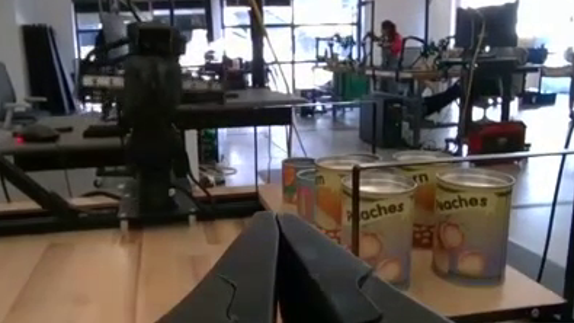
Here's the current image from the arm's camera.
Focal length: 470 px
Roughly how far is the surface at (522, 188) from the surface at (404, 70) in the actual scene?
Best guess: 166.0 centimeters.
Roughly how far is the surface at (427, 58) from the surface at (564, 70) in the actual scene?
Best guess: 141.8 centimeters.
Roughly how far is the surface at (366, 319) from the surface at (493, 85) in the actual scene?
Best guess: 496.8 centimeters.
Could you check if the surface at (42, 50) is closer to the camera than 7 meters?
Yes
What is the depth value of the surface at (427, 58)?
The camera is 491.1 centimeters from the surface at (427, 58).
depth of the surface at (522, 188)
It's 383.2 centimeters away.
